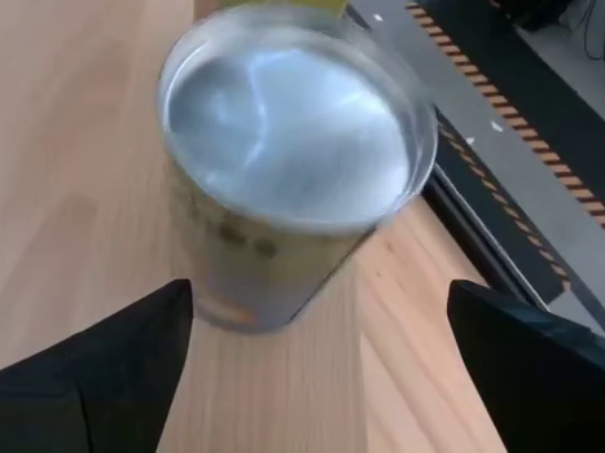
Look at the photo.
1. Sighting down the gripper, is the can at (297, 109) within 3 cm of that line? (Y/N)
N
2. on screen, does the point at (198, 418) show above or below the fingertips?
below
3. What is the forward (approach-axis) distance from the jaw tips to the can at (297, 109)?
1.2 cm
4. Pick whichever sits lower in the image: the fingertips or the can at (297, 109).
the fingertips
